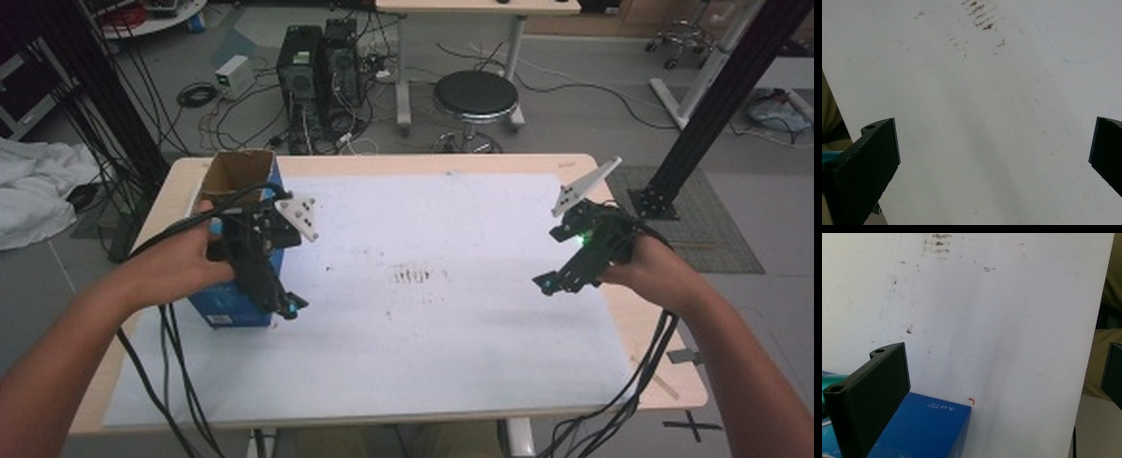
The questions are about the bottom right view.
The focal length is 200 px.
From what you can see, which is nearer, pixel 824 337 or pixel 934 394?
pixel 934 394

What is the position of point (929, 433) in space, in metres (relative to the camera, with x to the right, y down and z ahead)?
(-0.042, 0.087, 0.205)

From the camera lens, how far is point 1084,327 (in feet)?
0.88

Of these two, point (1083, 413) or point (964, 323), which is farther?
point (1083, 413)

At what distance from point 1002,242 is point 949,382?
213 millimetres

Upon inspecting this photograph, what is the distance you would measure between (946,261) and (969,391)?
0.19m

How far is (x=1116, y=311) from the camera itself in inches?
18.07

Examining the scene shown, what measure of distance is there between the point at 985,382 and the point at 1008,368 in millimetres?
38

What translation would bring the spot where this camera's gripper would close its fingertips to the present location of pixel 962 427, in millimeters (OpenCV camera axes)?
(-29, 85, 119)

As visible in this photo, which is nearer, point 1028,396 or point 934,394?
point 1028,396

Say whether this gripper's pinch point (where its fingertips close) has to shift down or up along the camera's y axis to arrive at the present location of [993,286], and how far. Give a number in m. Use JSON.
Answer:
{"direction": "up", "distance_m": 0.091}

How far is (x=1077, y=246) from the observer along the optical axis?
269 millimetres

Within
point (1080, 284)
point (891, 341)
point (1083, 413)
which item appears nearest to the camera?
point (1080, 284)

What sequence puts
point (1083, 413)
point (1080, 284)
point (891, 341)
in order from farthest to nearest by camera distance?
point (1083, 413) > point (891, 341) > point (1080, 284)

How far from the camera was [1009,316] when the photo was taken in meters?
0.28

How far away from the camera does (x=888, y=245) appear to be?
311 mm

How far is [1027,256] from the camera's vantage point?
280 millimetres

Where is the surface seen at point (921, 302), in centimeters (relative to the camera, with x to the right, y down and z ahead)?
(-7.2, -6.4, 30.3)

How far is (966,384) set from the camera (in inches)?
11.50

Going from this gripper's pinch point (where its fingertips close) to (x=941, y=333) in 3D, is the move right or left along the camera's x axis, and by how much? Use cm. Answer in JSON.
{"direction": "left", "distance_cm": 6.1}

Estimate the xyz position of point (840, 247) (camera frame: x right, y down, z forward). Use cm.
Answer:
(-20.0, -14.9, 32.4)

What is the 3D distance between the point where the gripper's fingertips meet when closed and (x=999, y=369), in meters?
0.18

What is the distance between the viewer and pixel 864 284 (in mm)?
317

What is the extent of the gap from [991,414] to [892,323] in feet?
0.64

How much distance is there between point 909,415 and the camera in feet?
0.77

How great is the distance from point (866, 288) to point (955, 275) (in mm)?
137

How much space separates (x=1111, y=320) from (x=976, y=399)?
0.41 m
